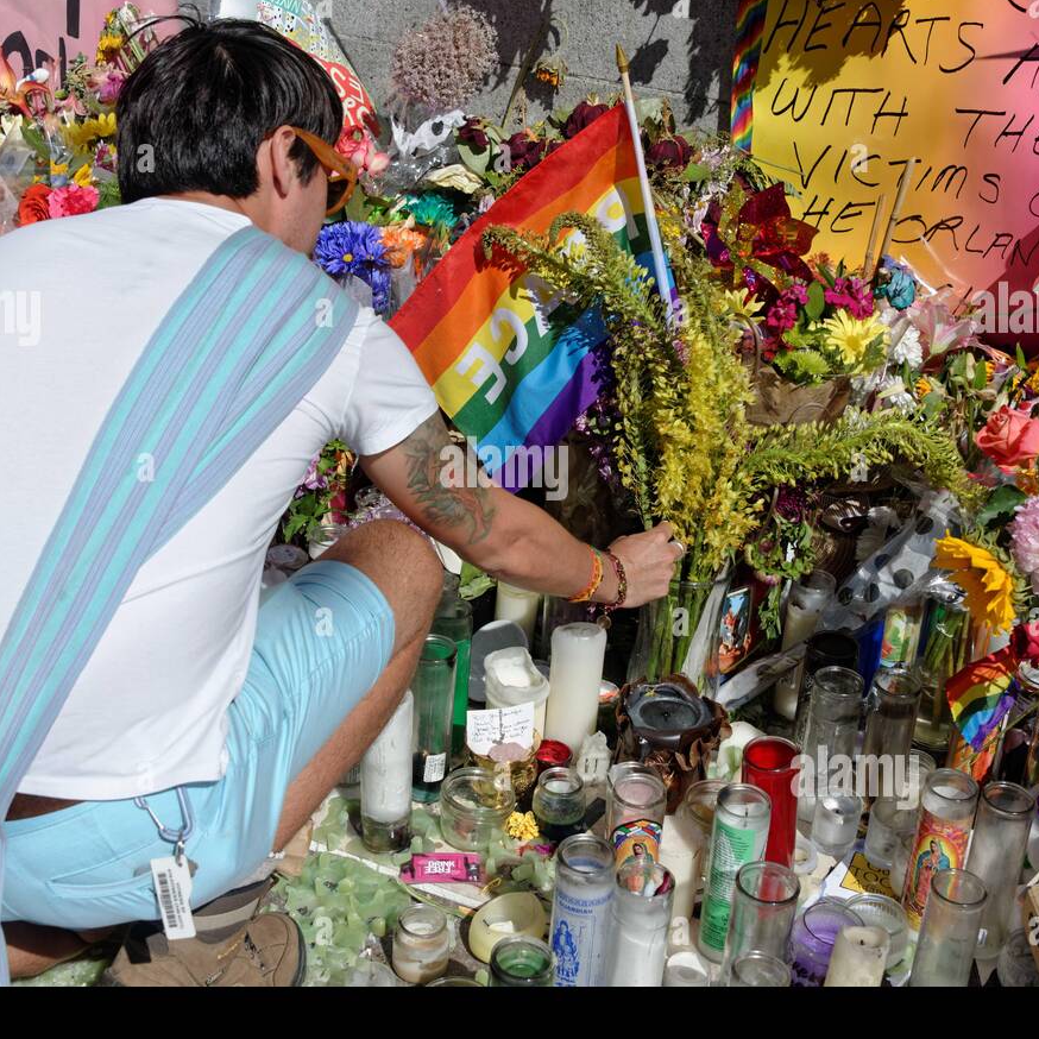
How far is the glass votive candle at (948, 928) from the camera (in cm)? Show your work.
Edges: (963, 869), (936, 987)
Real size ≈ 20.0 cm
Size in the image = √((963 − 936)² + (987 − 869)²) = 121 px
Focal length ≈ 1270 px
Distance = focal length × real size ÷ size in the image = 1270 × 20.0 ÷ 121 = 209.9 cm
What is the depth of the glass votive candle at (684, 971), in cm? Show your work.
Edges: (663, 974), (711, 974)
Real size ≈ 8.7 cm
Size in the image = 711 − 663 = 48 px
Distance = focal length × real size ÷ size in the image = 1270 × 8.7 ÷ 48 = 230.2 cm
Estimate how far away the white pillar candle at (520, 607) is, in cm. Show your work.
Edges: (495, 602), (537, 616)
Real size ≈ 10.9 cm
Size in the image = √((537 − 495)² + (616 − 602)²) = 44 px
Distance = focal length × real size ÷ size in the image = 1270 × 10.9 ÷ 44 = 314.6 cm
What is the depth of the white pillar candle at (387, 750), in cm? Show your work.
Edges: (404, 694), (398, 821)
Real size ≈ 26.0 cm
Size in the image = √((404 − 398)² + (821 − 694)²) = 127 px
Distance = focal length × real size ÷ size in the image = 1270 × 26.0 ÷ 127 = 260.0 cm
